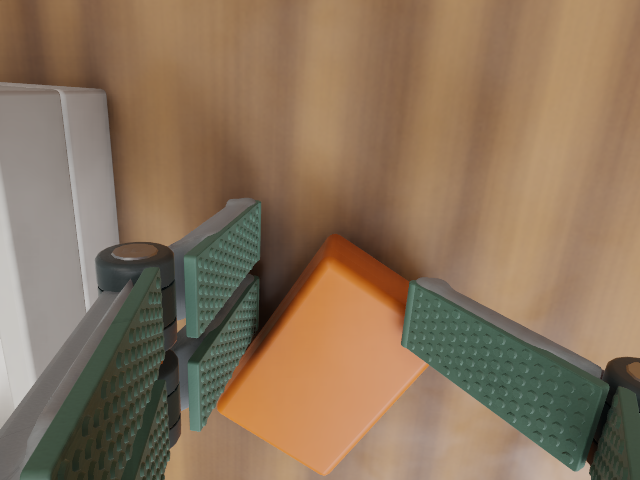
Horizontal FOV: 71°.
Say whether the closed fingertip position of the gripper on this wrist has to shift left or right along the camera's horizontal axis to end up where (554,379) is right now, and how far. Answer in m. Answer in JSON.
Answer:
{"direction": "right", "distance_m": 0.046}

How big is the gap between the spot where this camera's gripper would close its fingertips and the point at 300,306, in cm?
2.3

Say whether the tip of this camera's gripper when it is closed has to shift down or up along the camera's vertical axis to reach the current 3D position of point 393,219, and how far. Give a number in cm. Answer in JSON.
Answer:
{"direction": "up", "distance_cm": 3.2}

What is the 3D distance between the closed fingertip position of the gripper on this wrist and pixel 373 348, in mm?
21

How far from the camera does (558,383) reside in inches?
4.59

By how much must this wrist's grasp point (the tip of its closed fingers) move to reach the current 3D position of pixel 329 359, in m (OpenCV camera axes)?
(-0.011, 0.025, 0.007)

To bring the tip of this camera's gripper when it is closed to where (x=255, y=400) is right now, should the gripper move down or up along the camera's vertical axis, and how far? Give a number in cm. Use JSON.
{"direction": "down", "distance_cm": 4.5}

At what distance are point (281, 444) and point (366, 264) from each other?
0.088 meters

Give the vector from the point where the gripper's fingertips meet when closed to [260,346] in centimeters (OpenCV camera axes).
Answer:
(-3.9, 2.1, 1.1)

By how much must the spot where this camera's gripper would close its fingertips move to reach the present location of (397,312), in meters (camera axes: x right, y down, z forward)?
(0.014, 0.005, -0.002)

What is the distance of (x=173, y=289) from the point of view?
12.5cm

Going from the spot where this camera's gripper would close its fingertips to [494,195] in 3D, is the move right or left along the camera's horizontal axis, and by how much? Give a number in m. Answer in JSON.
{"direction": "right", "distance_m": 0.057}

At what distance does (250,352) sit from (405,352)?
0.222 ft

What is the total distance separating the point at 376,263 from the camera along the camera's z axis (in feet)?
0.637

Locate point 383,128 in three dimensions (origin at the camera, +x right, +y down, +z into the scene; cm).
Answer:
(2.6, -4.5, 18.4)

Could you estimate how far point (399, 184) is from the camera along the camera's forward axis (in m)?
0.191

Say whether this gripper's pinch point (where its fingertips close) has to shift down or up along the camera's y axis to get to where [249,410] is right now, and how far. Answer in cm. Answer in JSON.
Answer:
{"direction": "down", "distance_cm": 5.0}

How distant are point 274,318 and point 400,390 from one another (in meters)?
0.060

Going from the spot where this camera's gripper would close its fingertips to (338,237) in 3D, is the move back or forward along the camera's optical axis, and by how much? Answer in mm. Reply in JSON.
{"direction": "forward", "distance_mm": 20}

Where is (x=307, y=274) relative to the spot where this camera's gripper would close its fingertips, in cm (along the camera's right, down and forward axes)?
(-2.0, -0.9, 0.8)
